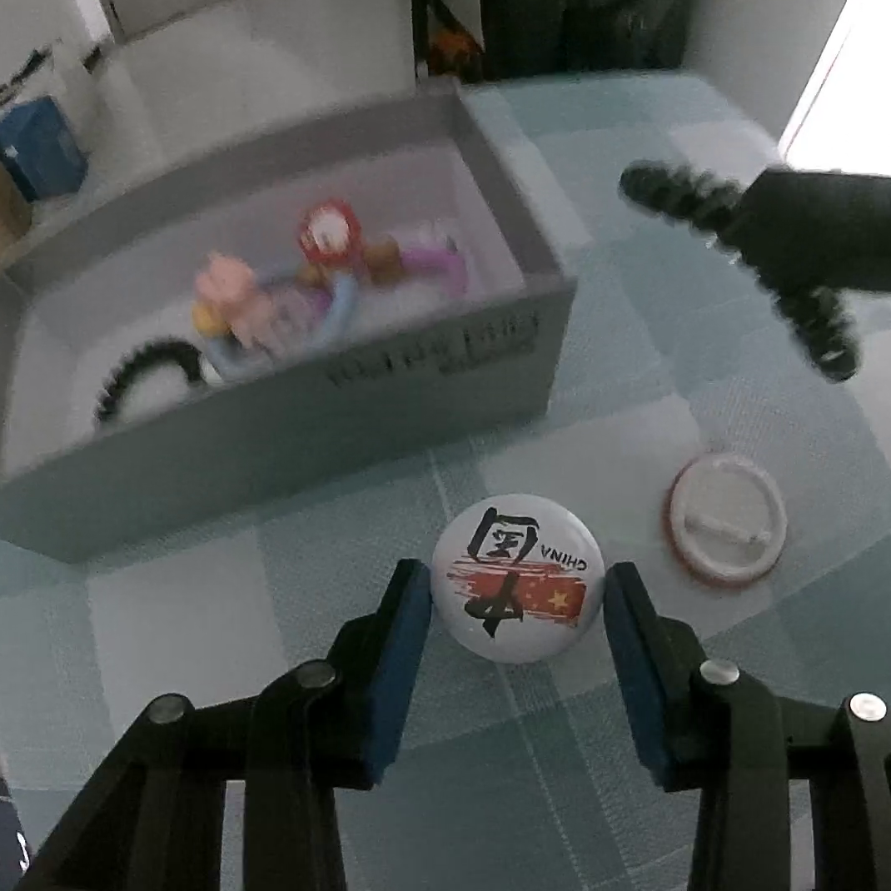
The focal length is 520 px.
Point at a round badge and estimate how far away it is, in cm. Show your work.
Location: (516, 566)
Opposite edges: (517, 495), (517, 662)
Size in pixels = 662 - 495 = 167 px
Physical size ≈ 4.0 cm
Depth = focal length × physical size / size in pixels = 520 × 4.0 / 167 = 12.5 cm
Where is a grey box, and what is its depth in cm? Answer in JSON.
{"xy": [429, 370], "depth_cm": 11.3}
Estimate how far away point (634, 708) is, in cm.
8.4
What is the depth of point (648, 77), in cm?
24.3
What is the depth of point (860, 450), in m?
0.158
